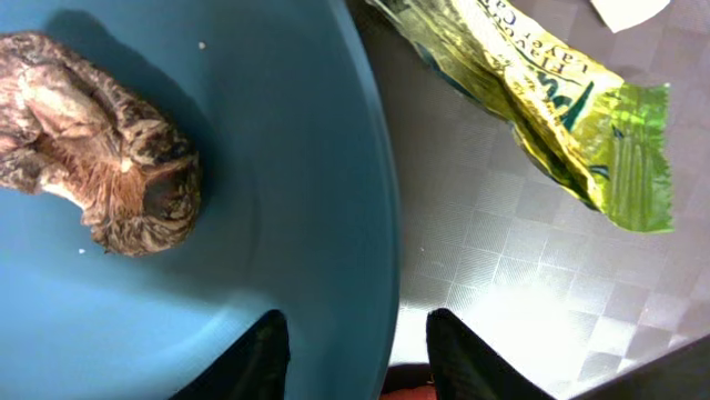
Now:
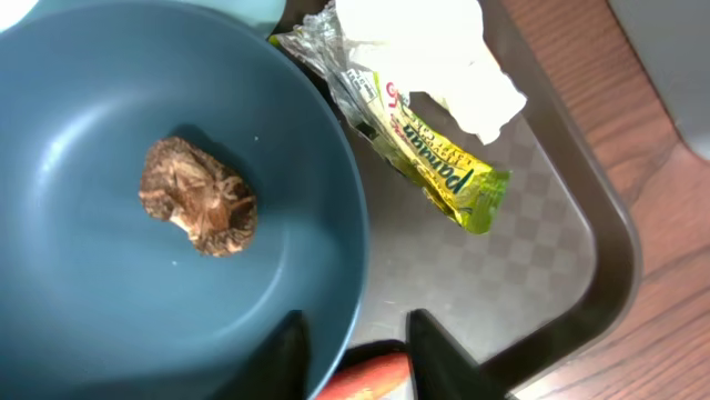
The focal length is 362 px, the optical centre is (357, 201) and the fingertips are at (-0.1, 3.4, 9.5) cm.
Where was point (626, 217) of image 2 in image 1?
out of view
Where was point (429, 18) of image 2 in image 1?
out of view
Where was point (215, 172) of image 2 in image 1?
[116, 109]
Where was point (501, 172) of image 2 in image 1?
[647, 88]
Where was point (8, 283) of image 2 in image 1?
out of view
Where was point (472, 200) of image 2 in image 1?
[603, 148]
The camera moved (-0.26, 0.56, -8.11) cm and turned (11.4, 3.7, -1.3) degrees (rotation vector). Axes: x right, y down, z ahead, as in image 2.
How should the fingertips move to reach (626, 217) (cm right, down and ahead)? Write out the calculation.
Same point in image 1: out of view, so can't triangulate
Depth by eye ≈ 18.5 cm
Right of the camera ≈ 13.9 cm
Down from the camera ≈ 0.8 cm
From the fingertips = (right, down, depth) − fingertips = (13.9, 0.8, 18.5) − (-0.1, 3.4, 9.5) = (14.0, -2.6, 9.0) cm
Between the fingers? no
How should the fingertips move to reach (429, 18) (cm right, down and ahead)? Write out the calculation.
Same point in image 1: out of view, so can't triangulate
Depth by eye ≈ 16.4 cm
Right of the camera = (x − centre x) × depth / focal length = (429 − 357) × 16.4 / 362 = 3.3 cm
Down from the camera = (y − centre y) × depth / focal length = (18 − 201) × 16.4 / 362 = -8.3 cm
From the fingertips = (right, down, depth) − fingertips = (3.3, -8.3, 16.4) − (-0.1, 3.4, 9.5) = (3.4, -11.7, 6.9) cm
Between the fingers? no
